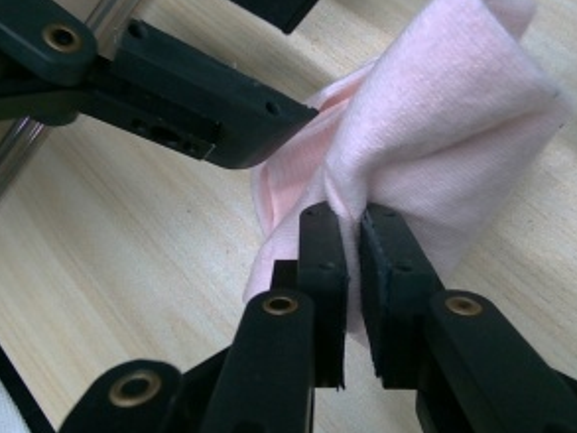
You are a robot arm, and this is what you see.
Operator: what depth is point (x=379, y=10) at
(Unit: mm) A rough figure will do. Write numbers in words.
Robot: one hundred thirty-eight millimetres
Operator: How far is it from point (x=164, y=79) over to point (x=379, y=10), in mm? A rough figure will do. Write numbers in words.
Robot: eighty-seven millimetres
Operator: what depth is point (x=164, y=79) at
(Unit: mm) A rough figure will do. Write numbers in words.
Robot: eighty-three millimetres
